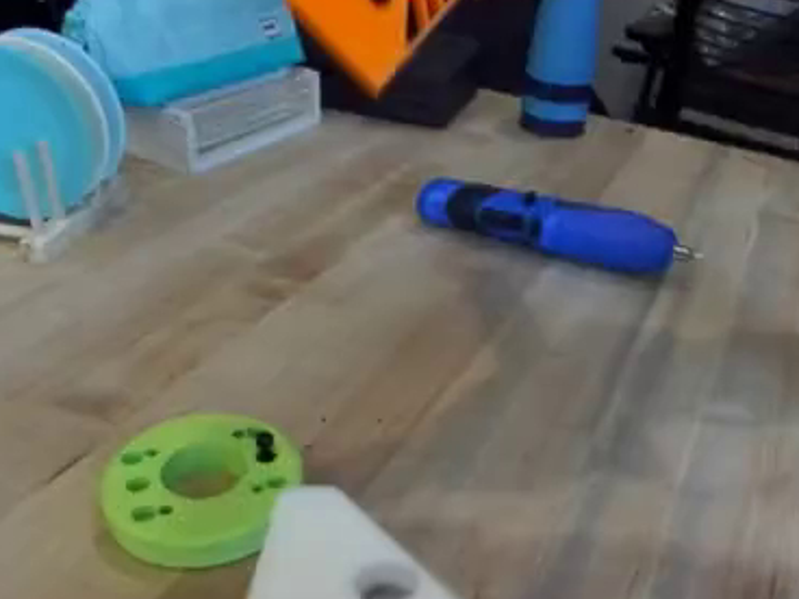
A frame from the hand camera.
**Question:** Longest visible extent of the blue screwdriver?
**Answer:** I'd put the blue screwdriver at 23.7 cm.

**Question:** Please estimate how far the lime-green disc at pixel <198, 476> lies from the blue screwdriver at pixel <613, 237>.
**Answer:** My estimate is 35.3 cm.

**Question:** camera to the blue screwdriver distance pls
**Answer:** 60.1 cm or so.

**Question:** Determine the physical width of the blue screwdriver.
**Answer:** About 4.3 cm.

**Question:** I'd like the distance from the camera to the lime-green disc.
**Answer:** Roughly 39.1 cm.

